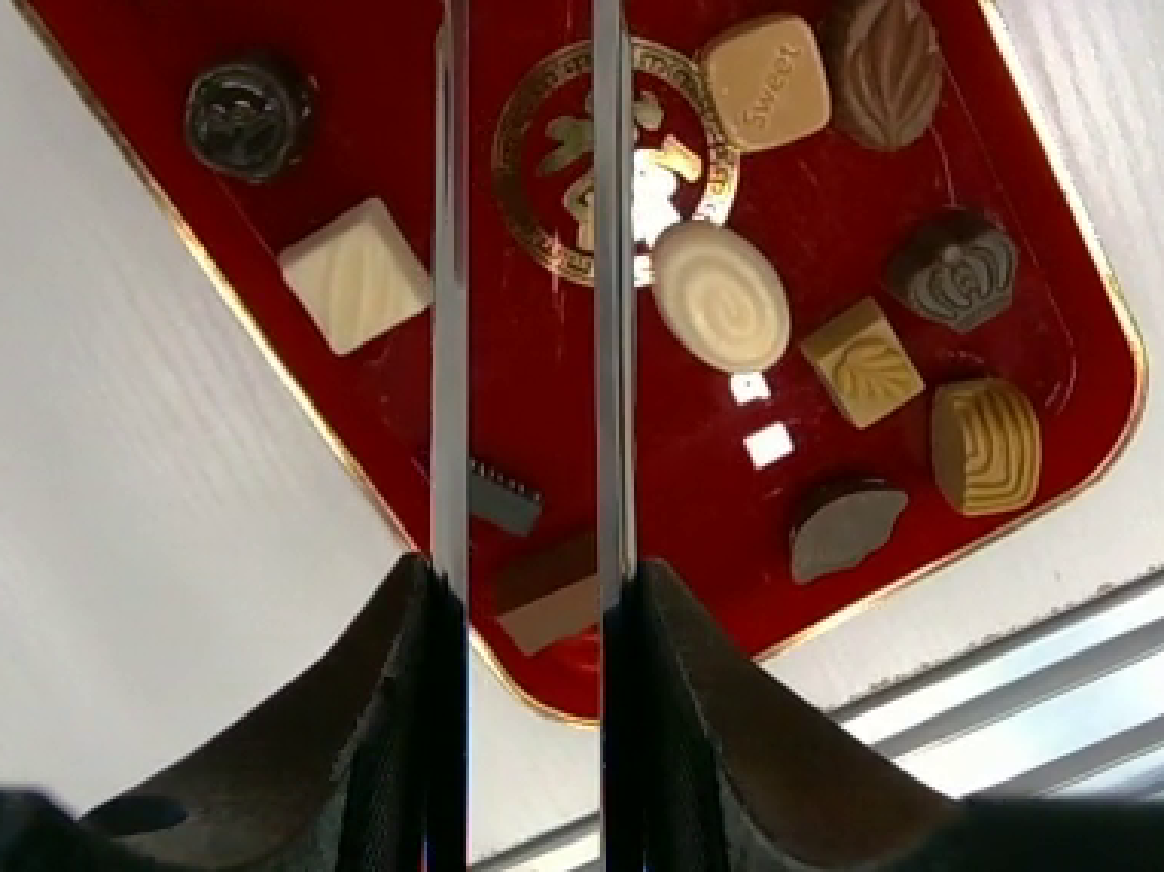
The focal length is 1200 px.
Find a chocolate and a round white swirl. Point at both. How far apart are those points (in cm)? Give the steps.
Chocolate: pixel (248, 105), depth ≈ 24.6 cm
Round white swirl: pixel (717, 288), depth ≈ 26.4 cm
Offset across the image ≈ 10.5 cm
Depth offset = 26.4 - 24.6 = 1.8 cm
Total distance = √(offset across the image² + depth offset²) = √(10.5² + 1.8²) = 10.7 cm
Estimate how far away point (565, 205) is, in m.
0.269
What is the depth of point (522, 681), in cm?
29.2
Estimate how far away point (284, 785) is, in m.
0.080
